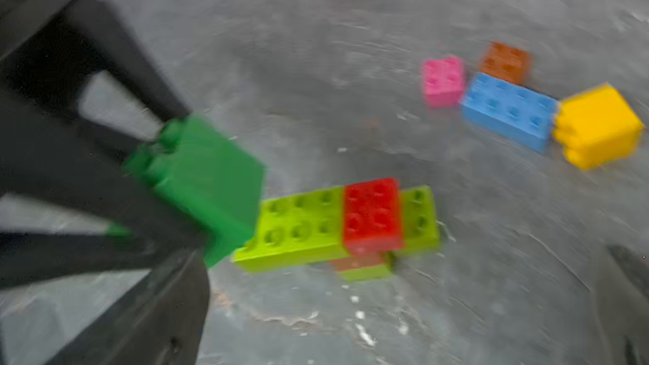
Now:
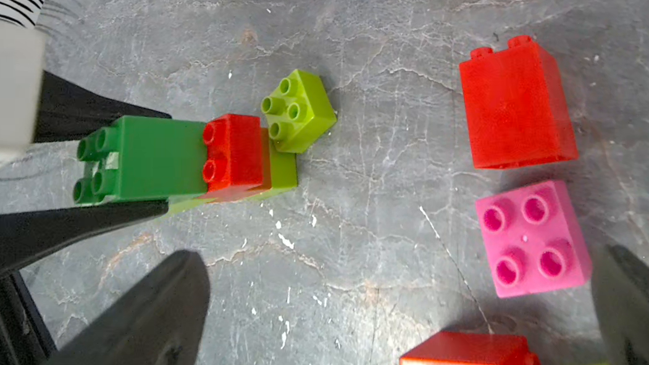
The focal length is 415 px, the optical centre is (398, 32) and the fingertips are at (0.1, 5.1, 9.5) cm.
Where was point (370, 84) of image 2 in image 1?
[493, 232]
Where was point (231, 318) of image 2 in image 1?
out of view
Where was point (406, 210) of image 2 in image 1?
[508, 361]
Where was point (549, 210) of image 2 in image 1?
out of view
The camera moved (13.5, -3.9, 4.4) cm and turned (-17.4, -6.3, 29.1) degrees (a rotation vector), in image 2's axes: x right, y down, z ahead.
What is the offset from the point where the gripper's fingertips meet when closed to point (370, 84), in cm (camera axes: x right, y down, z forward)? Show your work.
Match in image 1: (493, 232)
Lens distortion: small
Corrected for the turn = (493, 232) rotated by (17.4, 6.3, -29.1) degrees = (585, 25)
Disparity in x = 585 − 370 = 215 px
Pixels from centre = 585 − 398 = 187 px
Depth = (focal length × move right − pixels from centre × move ahead) / disparity = (415 × 13.5 − 187 × 4.4) / 215 = (5602.5 − 822.8) / 215 = 4779.7 / 215 = 22.2 cm
Right of the camera ≈ -1.5 cm
Down from the camera ≈ 2.6 cm
From the fingertips = (right, down, depth) − fingertips = (-1.5, 2.6, 22.2) − (0.1, 5.1, 9.5) = (-1.6, -2.5, 12.7) cm
Between the fingers? no
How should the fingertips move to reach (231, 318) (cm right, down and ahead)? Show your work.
Match in image 1: out of view, so can't triangulate
Depth ≈ 24.1 cm
Right of the camera ≈ -9.7 cm
Down from the camera ≈ 15.5 cm
From the fingertips = (right, down, depth) − fingertips = (-9.7, 15.5, 24.1) − (0.1, 5.1, 9.5) = (-9.8, 10.4, 14.6) cm
Between the fingers? no
